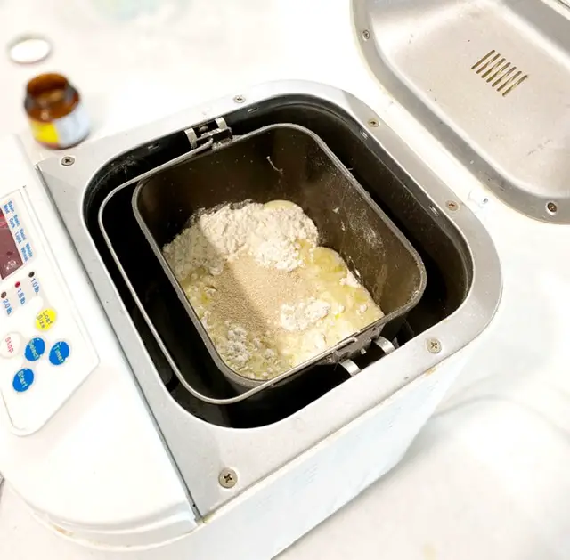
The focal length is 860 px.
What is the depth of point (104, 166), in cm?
70.0
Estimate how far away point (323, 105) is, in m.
0.77
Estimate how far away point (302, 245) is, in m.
0.80
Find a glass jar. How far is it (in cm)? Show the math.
Position in the image: (55, 111)
Edges: (39, 75), (70, 146)
Size in pixels = sqrt((70 - 39)**2 + (146 - 75)**2) = 77 px
Real size ~ 6.8 cm
Distance = focal length * real size / size in pixels = 860 * 6.8 / 77 = 75.9 cm
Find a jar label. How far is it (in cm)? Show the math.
Position in the image: (62, 129)
Edges: (34, 137), (88, 121)
Size in pixels = sqrt((88 - 34)**2 + (137 - 121)**2) = 56 px
Real size ~ 4.9 cm
Distance = focal length * real size / size in pixels = 860 * 4.9 / 56 = 75.2 cm
